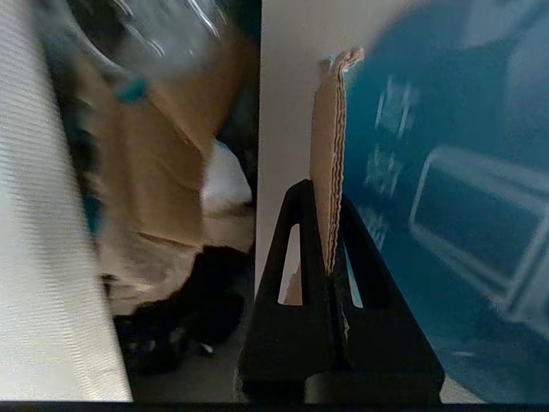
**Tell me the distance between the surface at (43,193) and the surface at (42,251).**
About 2.2 centimetres, straight-line.

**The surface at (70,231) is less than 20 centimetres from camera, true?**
yes

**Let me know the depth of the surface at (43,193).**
Depth: 11.4 centimetres.

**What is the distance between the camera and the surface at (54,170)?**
11.3 centimetres from the camera.

